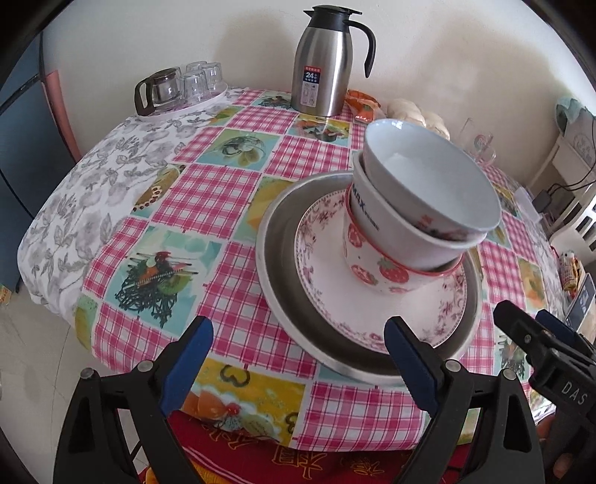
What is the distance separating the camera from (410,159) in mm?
158

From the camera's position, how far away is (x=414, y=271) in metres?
0.14

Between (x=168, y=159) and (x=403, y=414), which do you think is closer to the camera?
(x=403, y=414)

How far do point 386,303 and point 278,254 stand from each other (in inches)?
4.12

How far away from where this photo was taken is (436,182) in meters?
0.15

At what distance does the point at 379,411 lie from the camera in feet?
0.56

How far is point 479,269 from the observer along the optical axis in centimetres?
27.0

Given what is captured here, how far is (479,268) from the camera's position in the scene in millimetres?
270

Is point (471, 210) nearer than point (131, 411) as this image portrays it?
No

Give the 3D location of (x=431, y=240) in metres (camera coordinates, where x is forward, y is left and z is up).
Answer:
(0.111, -0.074, 0.009)

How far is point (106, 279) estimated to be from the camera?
0.668 ft

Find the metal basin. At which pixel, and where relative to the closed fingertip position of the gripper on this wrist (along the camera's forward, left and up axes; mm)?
(283, 309), offset (24, 9, -2)

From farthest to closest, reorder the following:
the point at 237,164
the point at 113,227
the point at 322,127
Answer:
the point at 322,127 > the point at 237,164 > the point at 113,227

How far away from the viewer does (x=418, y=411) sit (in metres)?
0.17

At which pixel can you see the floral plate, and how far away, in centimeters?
(328, 298), 18.5 centimeters

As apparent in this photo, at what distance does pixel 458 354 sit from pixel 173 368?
19.5cm

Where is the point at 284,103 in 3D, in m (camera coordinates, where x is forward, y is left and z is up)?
(0.472, 0.032, 0.378)

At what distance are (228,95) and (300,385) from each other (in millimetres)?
666

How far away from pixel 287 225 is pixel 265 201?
0.10 meters
